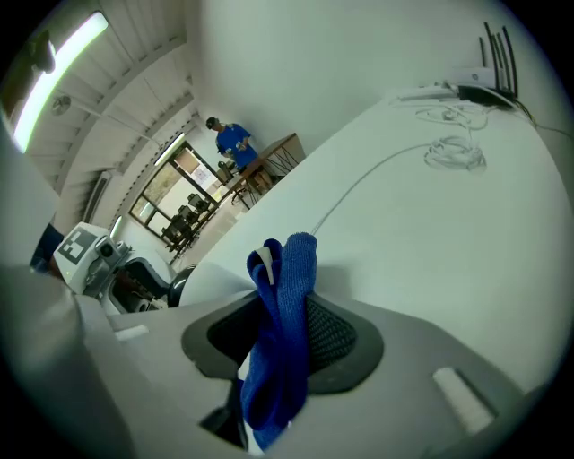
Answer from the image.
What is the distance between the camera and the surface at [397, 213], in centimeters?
Around 13.1 centimeters.
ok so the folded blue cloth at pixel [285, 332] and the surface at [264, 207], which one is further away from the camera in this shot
The surface at [264, 207].
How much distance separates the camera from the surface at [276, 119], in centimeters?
Around 122.5 centimeters.
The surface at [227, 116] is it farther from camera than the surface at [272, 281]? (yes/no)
Yes.
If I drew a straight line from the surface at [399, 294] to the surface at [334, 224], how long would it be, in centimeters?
Around 11.5 centimeters.
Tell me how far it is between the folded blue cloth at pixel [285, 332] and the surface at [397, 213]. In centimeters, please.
Around 16.7 centimeters.
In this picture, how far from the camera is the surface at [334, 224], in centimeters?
Around 18.2 centimeters.
